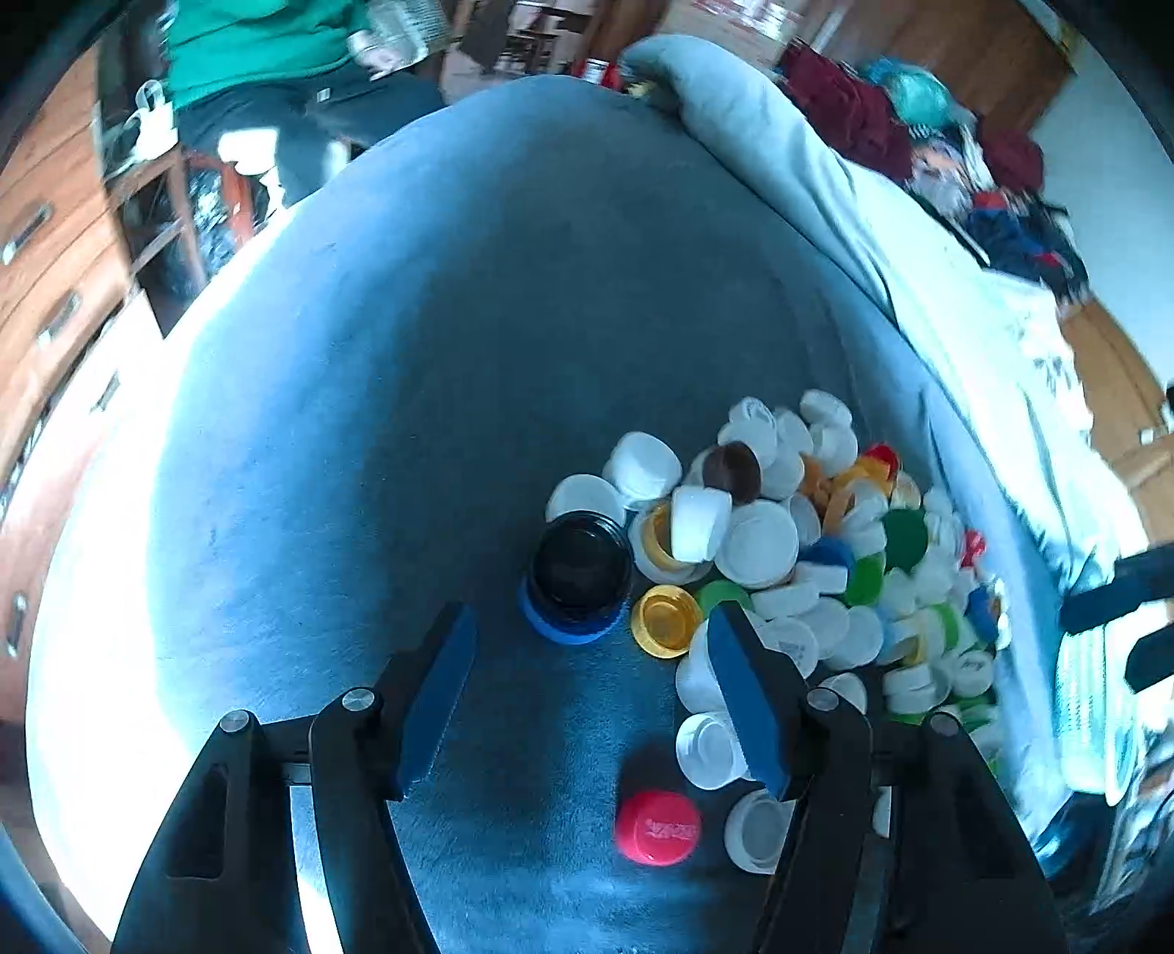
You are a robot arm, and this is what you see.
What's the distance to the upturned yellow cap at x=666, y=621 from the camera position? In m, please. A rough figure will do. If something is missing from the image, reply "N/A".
Approximately 0.17 m.
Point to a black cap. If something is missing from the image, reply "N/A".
x=582, y=566
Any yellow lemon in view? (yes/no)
No.
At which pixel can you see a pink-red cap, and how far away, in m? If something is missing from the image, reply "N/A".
x=656, y=825, 0.13 m
